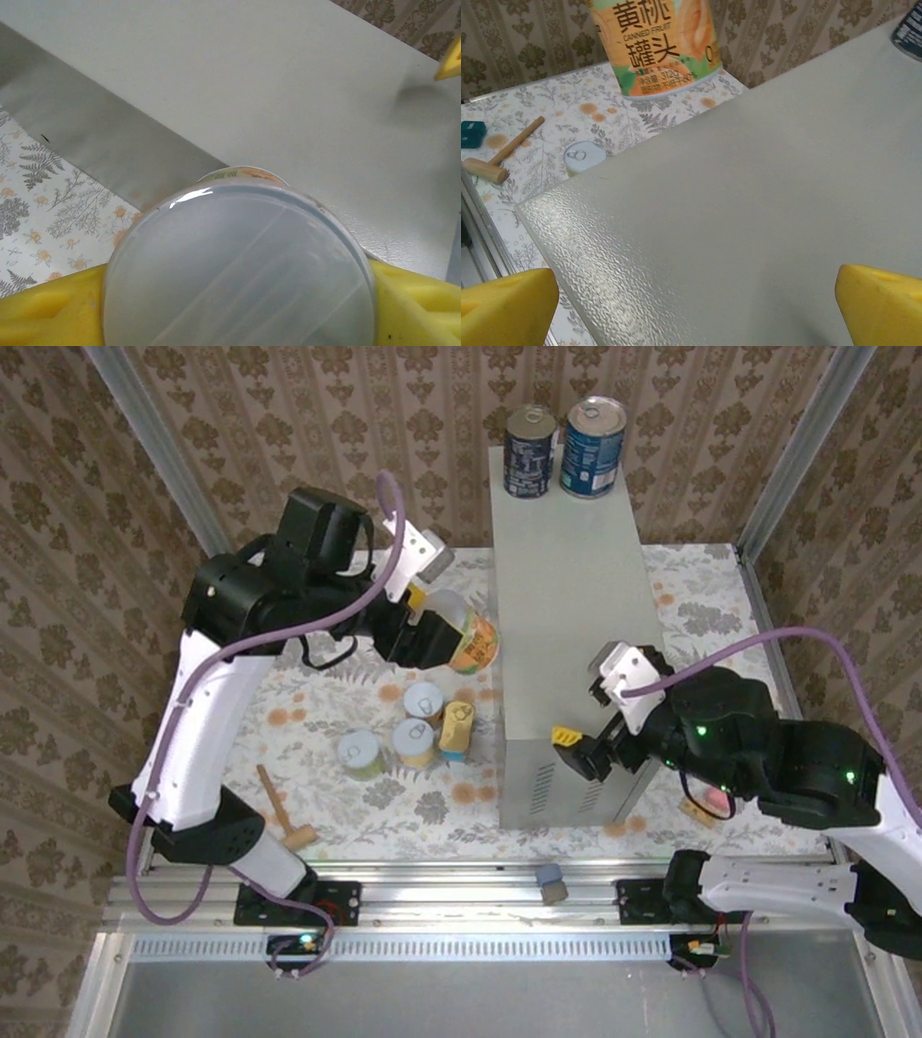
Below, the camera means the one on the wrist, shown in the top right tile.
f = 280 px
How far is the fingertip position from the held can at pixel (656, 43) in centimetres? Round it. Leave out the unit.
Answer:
13
